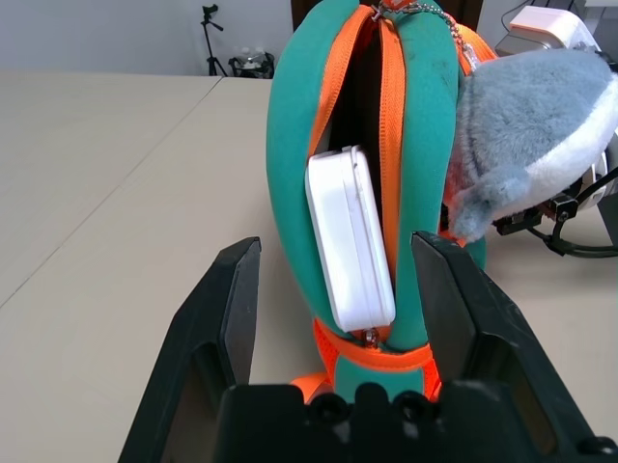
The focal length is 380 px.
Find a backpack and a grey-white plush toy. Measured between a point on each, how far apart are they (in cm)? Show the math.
Backpack: pixel (387, 108), depth ~ 16.3 cm
Grey-white plush toy: pixel (537, 111), depth ~ 15.6 cm
Difference across the image ~ 6.0 cm
Depth difference = 16.3 - 15.6 = 0.7 cm
Distance = sqrt(difference across the image**2 + depth difference**2) = sqrt(6.0**2 + 0.7**2) = 6.0 cm
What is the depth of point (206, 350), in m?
0.077
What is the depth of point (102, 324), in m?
0.338
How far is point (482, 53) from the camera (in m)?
0.199
